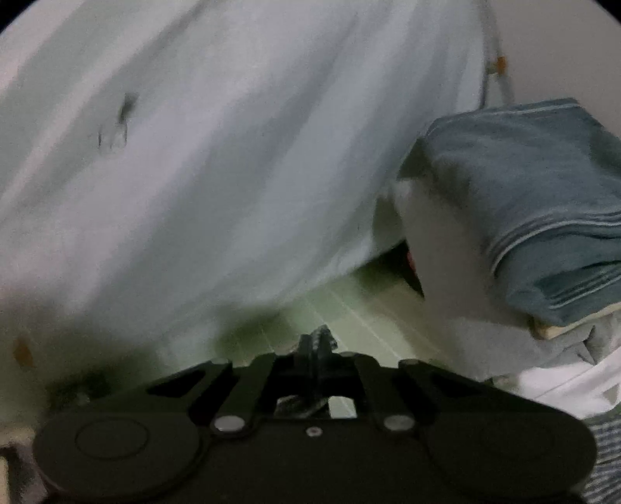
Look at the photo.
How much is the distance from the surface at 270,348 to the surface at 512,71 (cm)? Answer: Around 48.1 centimetres.
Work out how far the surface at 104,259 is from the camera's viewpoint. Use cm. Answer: 23.6 centimetres or so.
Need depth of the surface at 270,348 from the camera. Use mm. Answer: Maybe 331 millimetres.
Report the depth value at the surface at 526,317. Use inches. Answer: I'd estimate 7.2 inches.
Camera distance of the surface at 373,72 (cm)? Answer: Roughly 23.6 centimetres.
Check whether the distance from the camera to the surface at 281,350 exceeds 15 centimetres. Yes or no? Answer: Yes
